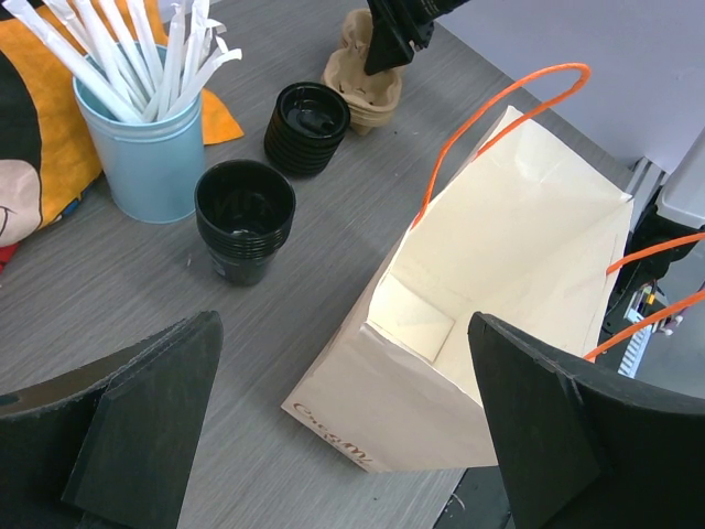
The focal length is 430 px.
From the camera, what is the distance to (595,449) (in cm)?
7.4

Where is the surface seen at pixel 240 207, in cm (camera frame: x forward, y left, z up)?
(45.1, 11.8, 6.2)

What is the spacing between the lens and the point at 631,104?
2.470ft

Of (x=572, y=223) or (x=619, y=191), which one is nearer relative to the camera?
(x=619, y=191)

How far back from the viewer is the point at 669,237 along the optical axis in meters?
0.52

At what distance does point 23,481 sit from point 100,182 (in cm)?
51.6

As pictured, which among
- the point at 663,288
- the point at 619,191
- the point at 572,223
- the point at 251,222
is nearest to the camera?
the point at 619,191

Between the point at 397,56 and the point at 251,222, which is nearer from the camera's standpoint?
the point at 251,222

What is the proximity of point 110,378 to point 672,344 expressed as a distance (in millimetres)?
733

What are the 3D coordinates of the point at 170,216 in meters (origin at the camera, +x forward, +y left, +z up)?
(0.488, 0.208, 0.057)

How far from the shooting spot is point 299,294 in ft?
1.64

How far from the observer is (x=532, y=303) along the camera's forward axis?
357 mm

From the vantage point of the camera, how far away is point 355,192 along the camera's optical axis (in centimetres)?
58.7

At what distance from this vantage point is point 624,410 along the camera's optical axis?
6.7 centimetres

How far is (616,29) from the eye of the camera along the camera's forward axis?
27.24 inches

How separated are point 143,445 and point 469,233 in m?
0.35

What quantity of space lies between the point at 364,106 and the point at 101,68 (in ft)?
0.99
